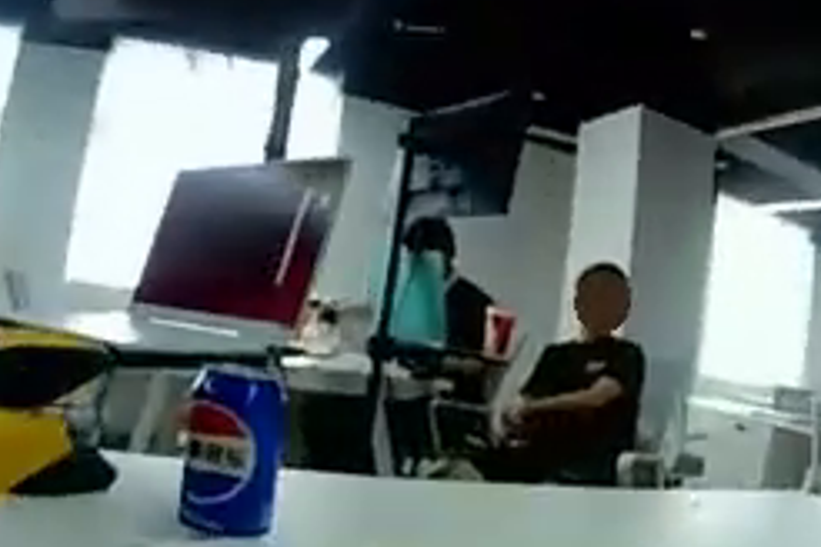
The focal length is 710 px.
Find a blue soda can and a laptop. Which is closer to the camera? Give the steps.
Blue soda can: at (231, 455), depth ≈ 43.9 cm
Laptop: at (235, 248), depth ≈ 90.7 cm
Compare the depths: 43.9 < 90.7
Closer to the camera: blue soda can
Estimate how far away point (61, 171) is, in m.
4.110
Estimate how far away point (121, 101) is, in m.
4.178
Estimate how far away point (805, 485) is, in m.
2.440
